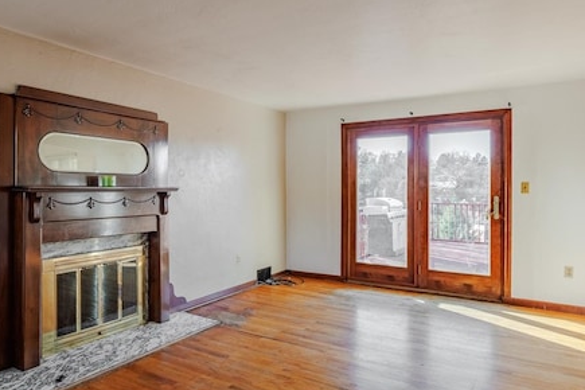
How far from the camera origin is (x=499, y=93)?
484 cm

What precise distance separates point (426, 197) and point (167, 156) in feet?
10.5

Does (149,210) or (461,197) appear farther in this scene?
(461,197)

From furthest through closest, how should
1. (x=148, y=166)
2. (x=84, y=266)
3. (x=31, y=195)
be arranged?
(x=148, y=166)
(x=84, y=266)
(x=31, y=195)

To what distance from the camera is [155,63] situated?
3.62 metres

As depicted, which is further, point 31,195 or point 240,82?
point 240,82

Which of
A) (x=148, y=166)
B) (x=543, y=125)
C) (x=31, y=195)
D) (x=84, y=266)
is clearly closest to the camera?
(x=31, y=195)

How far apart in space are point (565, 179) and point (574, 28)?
2005 mm

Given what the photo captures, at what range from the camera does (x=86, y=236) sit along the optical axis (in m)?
3.17

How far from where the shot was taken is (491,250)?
4930 mm

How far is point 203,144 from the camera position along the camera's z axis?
4575 millimetres

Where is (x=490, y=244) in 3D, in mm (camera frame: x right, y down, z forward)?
(2281, 572, 4937)

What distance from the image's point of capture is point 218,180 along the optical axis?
481 centimetres

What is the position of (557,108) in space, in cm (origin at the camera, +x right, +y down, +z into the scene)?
(280, -93, 457)

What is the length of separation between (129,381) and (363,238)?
372cm

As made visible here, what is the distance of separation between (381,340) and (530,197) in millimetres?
2498

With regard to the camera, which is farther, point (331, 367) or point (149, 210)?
point (149, 210)

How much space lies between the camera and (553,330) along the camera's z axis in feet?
12.9

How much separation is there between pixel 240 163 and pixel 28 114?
2667 mm

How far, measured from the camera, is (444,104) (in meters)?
5.12

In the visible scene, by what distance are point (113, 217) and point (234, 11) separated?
1949 millimetres

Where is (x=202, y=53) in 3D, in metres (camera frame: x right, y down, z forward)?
(-0.77, -1.19, 3.38)

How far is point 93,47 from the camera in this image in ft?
10.4
